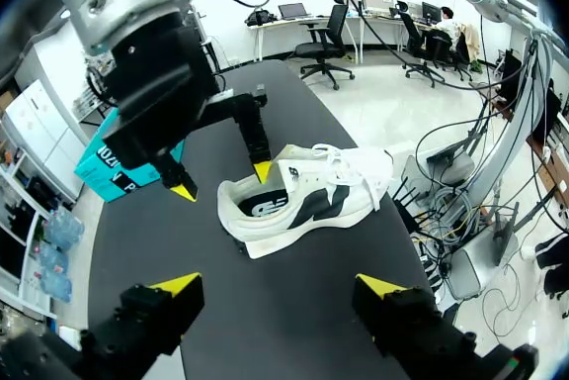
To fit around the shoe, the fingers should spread 5.1 inches.
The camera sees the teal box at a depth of 15.0 inches.
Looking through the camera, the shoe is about 10.2 inches away.
